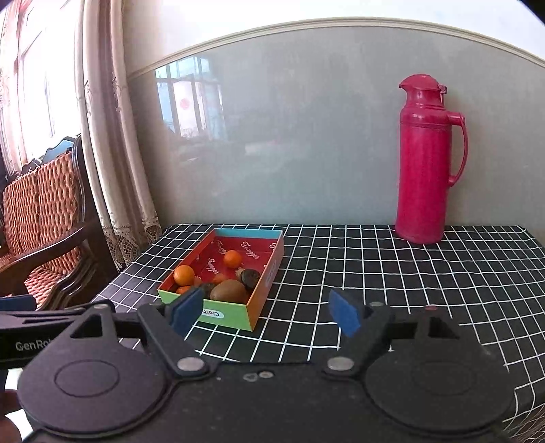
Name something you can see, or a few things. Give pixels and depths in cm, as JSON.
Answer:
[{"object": "worktop", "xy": [391, 272], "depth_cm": 45.2}, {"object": "open cardboard box", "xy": [258, 300], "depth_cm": 39.5}, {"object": "red flask", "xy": [427, 159], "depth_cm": 44.7}]

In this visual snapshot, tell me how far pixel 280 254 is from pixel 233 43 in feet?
1.880

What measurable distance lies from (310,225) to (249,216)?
0.622 ft

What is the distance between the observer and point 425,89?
0.391m

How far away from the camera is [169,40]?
581 mm

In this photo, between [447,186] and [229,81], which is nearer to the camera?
[447,186]

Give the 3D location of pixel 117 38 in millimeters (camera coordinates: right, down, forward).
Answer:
(-483, -624, 532)

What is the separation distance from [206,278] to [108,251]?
22.40 inches

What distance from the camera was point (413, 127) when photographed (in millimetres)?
438

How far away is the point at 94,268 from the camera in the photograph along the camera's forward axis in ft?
2.620

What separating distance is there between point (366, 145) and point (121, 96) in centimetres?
73.3

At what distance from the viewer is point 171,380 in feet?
0.163

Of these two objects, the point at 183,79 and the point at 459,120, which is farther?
the point at 183,79

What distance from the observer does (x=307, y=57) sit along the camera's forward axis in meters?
0.522

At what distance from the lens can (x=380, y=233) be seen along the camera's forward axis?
591 mm

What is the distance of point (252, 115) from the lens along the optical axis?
0.628 metres

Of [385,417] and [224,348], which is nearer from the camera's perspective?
[385,417]

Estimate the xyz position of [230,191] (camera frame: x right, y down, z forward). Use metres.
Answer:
(-0.107, -0.117, 0.739)
